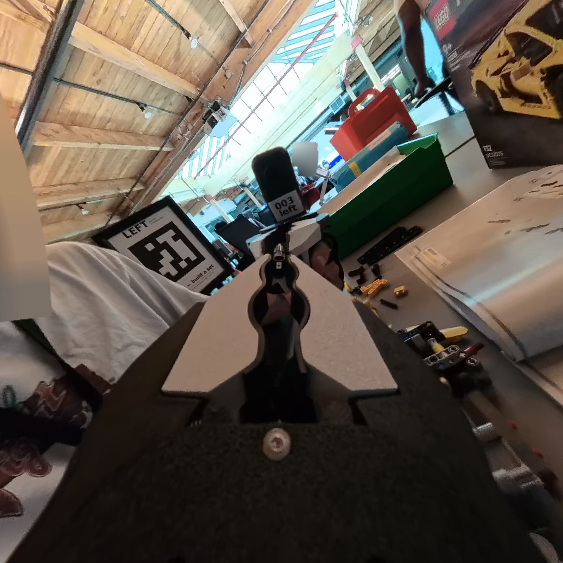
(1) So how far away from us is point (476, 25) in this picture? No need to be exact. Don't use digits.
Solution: one foot
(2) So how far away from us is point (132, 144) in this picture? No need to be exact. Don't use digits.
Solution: thirteen feet
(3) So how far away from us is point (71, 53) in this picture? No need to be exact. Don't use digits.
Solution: eight feet
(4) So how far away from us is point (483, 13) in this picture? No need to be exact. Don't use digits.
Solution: one foot
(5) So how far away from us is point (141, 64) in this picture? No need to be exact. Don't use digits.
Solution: ten feet
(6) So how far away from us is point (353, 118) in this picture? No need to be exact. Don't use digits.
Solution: four feet
